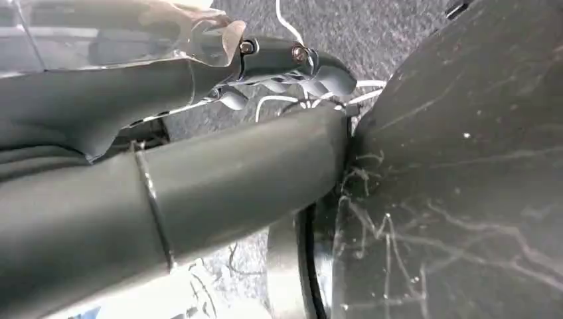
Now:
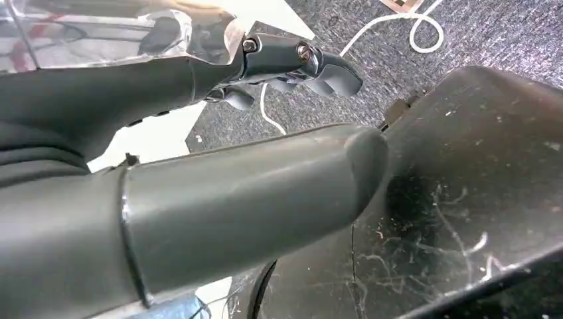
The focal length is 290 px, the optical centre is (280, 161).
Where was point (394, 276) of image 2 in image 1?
on the gripper
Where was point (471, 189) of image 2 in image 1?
on the gripper
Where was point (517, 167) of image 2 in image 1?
on the gripper
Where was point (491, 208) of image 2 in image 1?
on the gripper
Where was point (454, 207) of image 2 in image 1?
on the gripper
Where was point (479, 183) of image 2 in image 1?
on the gripper
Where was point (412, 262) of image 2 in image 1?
on the gripper
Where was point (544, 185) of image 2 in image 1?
on the gripper
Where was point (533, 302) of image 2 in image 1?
on the gripper
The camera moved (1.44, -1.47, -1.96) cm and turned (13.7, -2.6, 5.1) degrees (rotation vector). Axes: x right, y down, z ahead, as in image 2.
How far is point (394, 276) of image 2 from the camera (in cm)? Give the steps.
Match in image 1: it moves with the camera, so can't triangulate
Depth by eye ≈ 4.0 cm
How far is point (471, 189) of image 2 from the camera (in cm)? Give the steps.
Match in image 1: it moves with the camera, so can't triangulate
Depth by eye ≈ 3.7 cm
